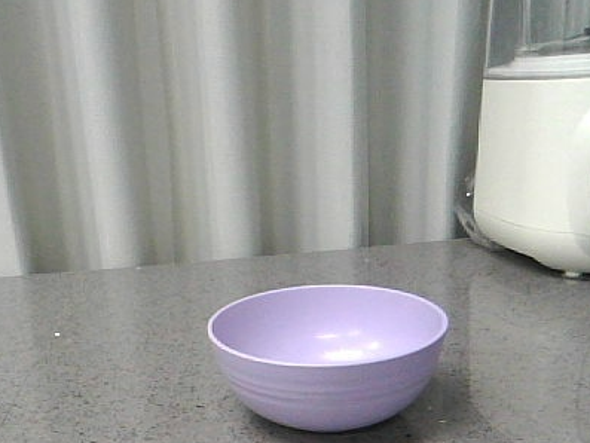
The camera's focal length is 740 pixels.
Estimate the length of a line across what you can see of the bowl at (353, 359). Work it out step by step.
Actual size ≈ 11.7 cm
Endpoints: (216, 359), (437, 359)
Size in pixels = 437 − 216 = 221 px
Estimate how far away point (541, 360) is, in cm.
49.1
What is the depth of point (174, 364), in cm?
53.4
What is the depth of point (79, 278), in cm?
78.6
